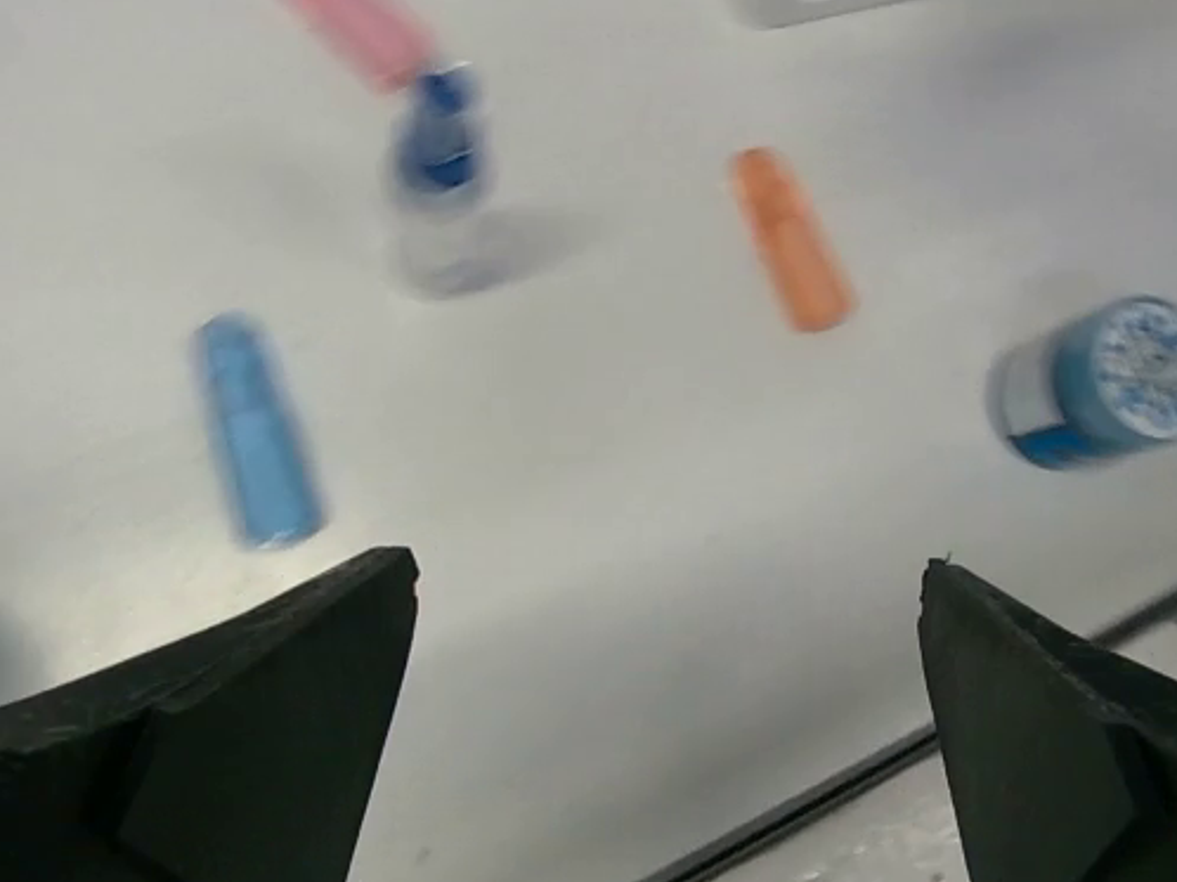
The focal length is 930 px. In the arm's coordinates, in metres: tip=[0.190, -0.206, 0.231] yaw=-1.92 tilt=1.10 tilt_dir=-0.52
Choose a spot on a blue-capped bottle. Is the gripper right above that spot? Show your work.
Blue-capped bottle: pixel (440, 180)
Spot straight below the gripper: (501, 615)
Offset right in the image ≈ -0.035 m
Offset up in the image ≈ 0.126 m
Image right, in the arm's axes = (cos(yaw), sin(yaw)) = (cos(-1.92), sin(-1.92)) = (-0.342, -0.940)
Image up, in the arm's axes = (-sin(yaw), cos(yaw)) = (0.940, -0.342)
Move = offset right × image right + offset up × image up = -0.035 × (-0.342, -0.940) + 0.126 × (0.940, -0.342) = (0.130, -0.010) m
New position = tip + move = (0.190, -0.206) + (0.130, -0.010) = (0.320, -0.216) m
Distance to move = √(0.130² + (-0.010)²) = 0.130 m
Lined up (within 0.02 m)? 0.130 ≥ 0.02, so no
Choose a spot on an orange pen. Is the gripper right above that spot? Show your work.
Orange pen: pixel (807, 275)
Spot straight below the gripper: (501, 615)
Offset right in the image ≈ 0.122 m
Offset up in the image ≈ 0.149 m
Image right, in the arm's axes = (cos(yaw), sin(yaw)) = (cos(-1.92), sin(-1.92)) = (-0.342, -0.940)
Image up, in the arm's axes = (-sin(yaw), cos(yaw)) = (0.940, -0.342)
Move = offset right × image right + offset up × image up = 0.122 × (-0.342, -0.940) + 0.149 × (0.940, -0.342) = (0.098, -0.166) m
New position = tip + move = (0.190, -0.206) + (0.098, -0.166) = (0.288, -0.372) m
Distance to move = √(0.098² + (-0.166)²) = 0.193 m
Lined up (within 0.02 m)? 0.193 ≥ 0.02, so no
